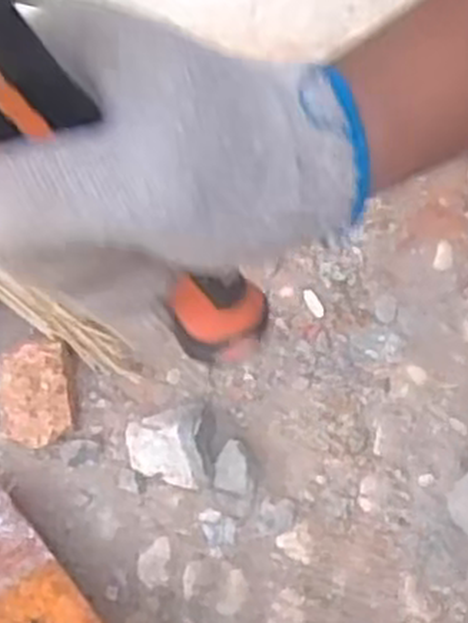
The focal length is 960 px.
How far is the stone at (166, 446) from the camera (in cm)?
56.8
